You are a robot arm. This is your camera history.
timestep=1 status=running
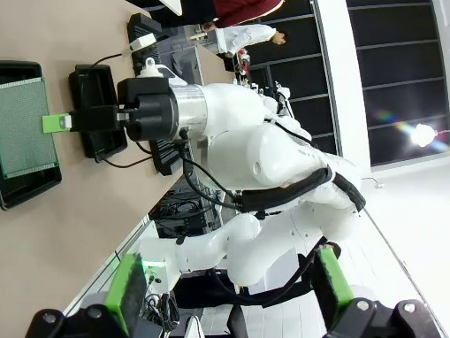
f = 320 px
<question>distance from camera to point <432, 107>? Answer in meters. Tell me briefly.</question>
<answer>Around 4.66 m.</answer>
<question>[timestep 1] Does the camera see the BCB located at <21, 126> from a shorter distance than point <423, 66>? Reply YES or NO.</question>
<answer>YES</answer>
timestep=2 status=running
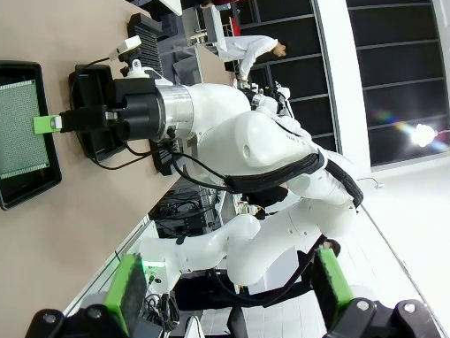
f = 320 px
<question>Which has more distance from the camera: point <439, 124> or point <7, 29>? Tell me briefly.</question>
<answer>My answer is point <439, 124>.</answer>
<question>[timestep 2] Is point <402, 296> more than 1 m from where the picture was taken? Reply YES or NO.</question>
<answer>YES</answer>
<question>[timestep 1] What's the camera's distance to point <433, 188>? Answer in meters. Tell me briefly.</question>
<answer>Its depth is about 4.14 m.</answer>
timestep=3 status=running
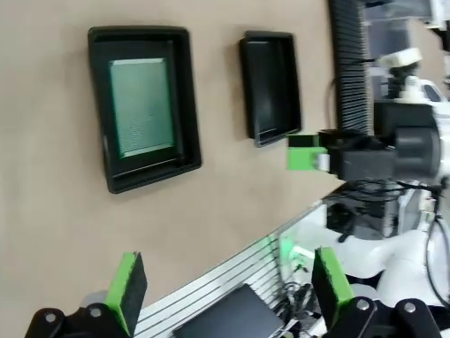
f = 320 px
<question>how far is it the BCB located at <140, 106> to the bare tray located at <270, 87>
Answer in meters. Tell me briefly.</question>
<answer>Approximately 0.27 m.</answer>
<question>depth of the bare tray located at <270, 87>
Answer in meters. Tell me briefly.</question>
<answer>Somewhere near 0.57 m.</answer>
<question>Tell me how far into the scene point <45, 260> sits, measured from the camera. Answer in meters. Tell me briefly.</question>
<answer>About 0.32 m.</answer>
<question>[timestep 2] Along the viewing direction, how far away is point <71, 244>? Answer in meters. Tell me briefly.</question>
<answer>Approximately 0.53 m.</answer>
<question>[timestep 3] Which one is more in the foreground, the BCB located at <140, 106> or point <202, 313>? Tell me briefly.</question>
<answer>The nearer one is the BCB located at <140, 106>.</answer>
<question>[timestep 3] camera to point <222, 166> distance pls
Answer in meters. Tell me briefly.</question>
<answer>Somewhere near 0.54 m.</answer>
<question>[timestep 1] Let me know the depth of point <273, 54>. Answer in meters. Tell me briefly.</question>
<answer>I'd estimate 4.78 m.</answer>
